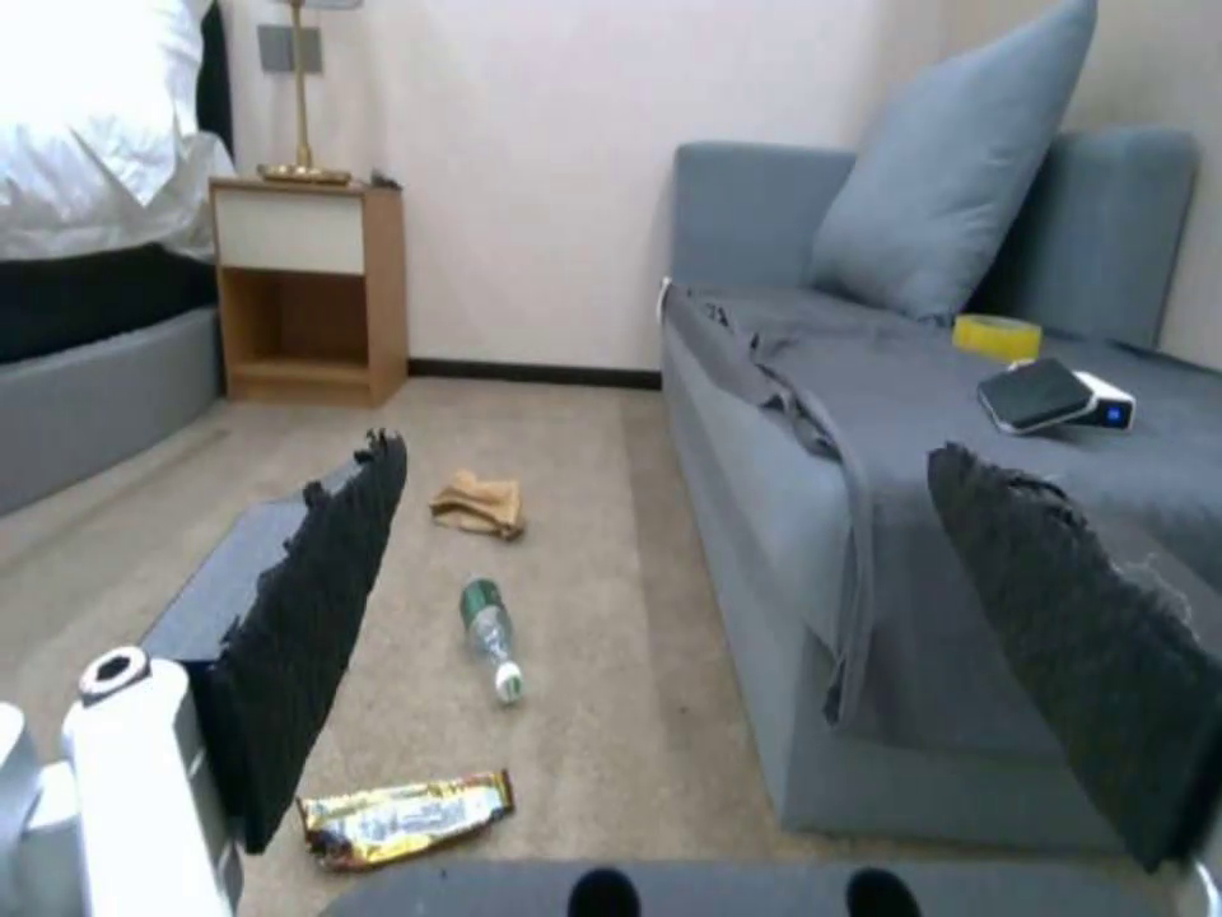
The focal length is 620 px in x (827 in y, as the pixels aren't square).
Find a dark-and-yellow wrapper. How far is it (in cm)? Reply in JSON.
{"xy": [367, 829], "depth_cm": 57.9}
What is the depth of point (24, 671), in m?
0.755
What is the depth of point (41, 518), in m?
1.066
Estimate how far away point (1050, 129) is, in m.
1.103
